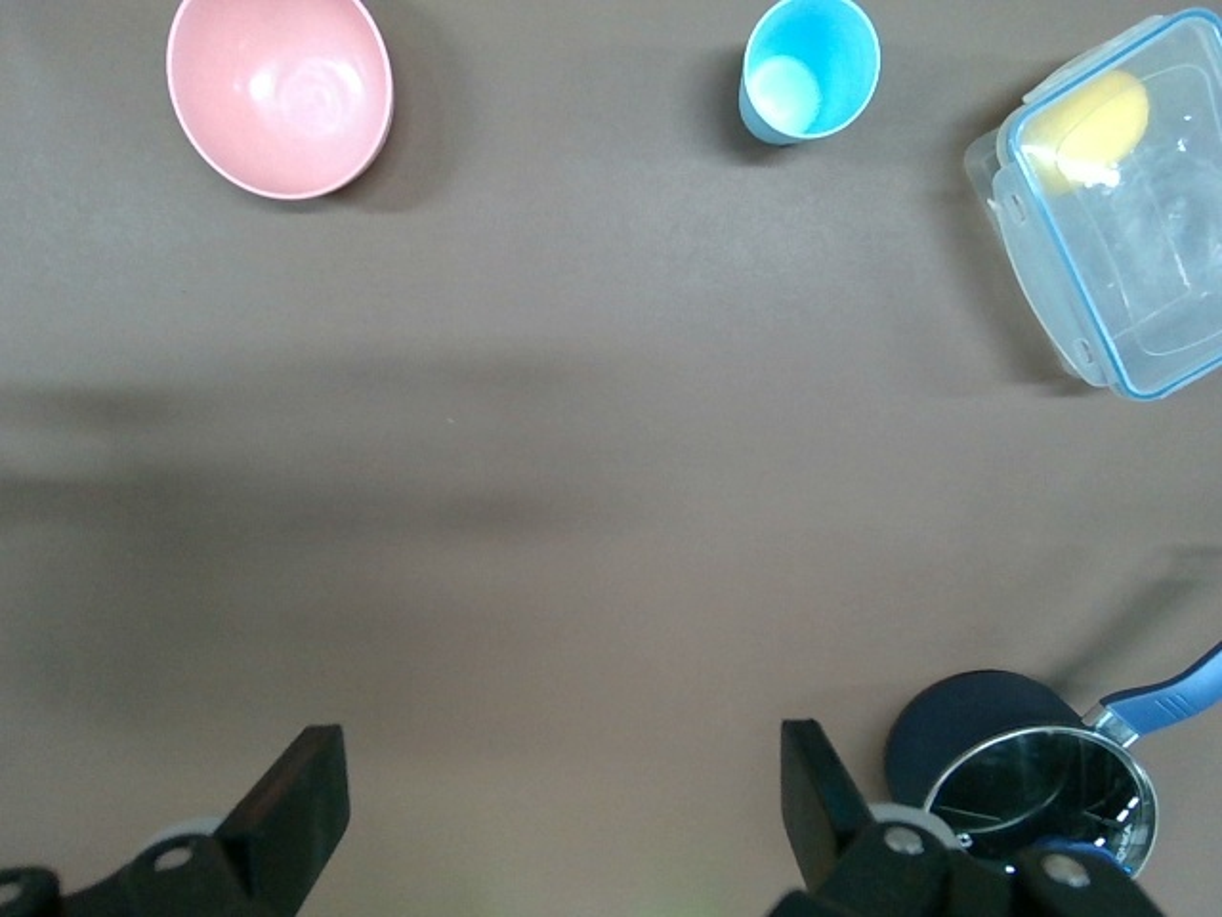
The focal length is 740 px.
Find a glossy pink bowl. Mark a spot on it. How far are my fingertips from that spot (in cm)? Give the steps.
Where the fingertips would meet: at (566, 730), depth ≈ 16.4 cm
Glossy pink bowl: at (279, 90), depth ≈ 47.7 cm
Forward = object depth - fingertip depth = 47.7 - 16.4 = 31.3 cm
Right of the fingertips ≈ -20.8 cm
Down from the fingertips ≈ -30.1 cm
Total distance = √(forward² + right² + down²) = √(31.3² + (-20.8)² + (-30.1)²) = 48.1 cm
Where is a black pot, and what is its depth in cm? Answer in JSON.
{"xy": [1022, 767], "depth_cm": 57.2}
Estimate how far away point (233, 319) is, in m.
0.524
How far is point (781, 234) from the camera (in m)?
0.510
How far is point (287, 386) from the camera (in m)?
0.536
